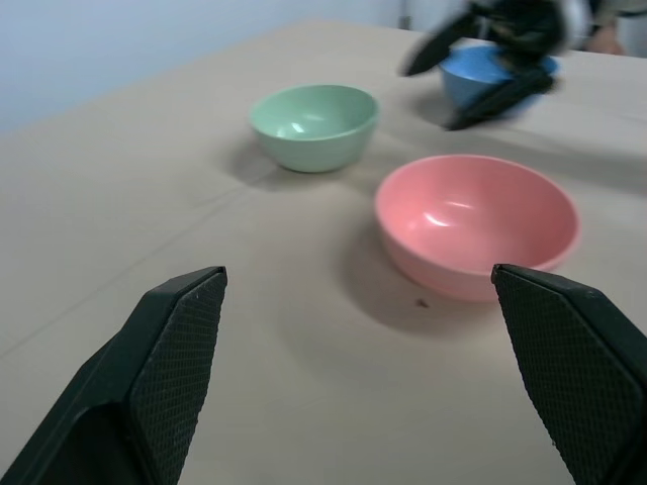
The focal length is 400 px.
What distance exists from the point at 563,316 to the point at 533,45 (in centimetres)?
28.2

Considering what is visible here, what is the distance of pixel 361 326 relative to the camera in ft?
0.872

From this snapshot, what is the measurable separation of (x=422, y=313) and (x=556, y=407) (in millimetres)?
196

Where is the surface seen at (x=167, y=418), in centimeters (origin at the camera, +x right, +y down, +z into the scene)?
(-2.6, 2.9, 6.6)

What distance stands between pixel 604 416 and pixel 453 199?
28.4cm

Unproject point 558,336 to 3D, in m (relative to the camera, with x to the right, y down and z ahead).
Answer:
(0.045, 0.018, 0.075)

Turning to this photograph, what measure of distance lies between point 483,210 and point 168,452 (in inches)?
11.89

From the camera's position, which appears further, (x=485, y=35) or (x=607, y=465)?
(x=485, y=35)

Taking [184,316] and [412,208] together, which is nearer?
[184,316]

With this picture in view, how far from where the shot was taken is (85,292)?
306 millimetres

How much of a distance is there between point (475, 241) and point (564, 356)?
0.796 ft

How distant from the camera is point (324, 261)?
1.025 ft

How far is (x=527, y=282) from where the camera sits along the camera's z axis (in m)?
0.087

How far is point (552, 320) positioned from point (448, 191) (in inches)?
10.50

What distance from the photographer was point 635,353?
0.061 metres

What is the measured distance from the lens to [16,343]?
27.5 cm

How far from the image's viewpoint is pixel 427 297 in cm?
27.8

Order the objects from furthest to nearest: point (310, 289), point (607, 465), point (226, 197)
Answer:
point (226, 197) > point (310, 289) > point (607, 465)

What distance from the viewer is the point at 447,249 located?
30.4 cm

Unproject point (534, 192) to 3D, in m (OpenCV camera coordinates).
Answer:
(0.154, -0.038, 0.290)

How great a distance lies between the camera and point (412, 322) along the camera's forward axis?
0.870 ft

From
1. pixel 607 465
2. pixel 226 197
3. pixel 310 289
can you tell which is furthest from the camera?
pixel 226 197

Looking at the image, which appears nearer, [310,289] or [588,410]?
[588,410]
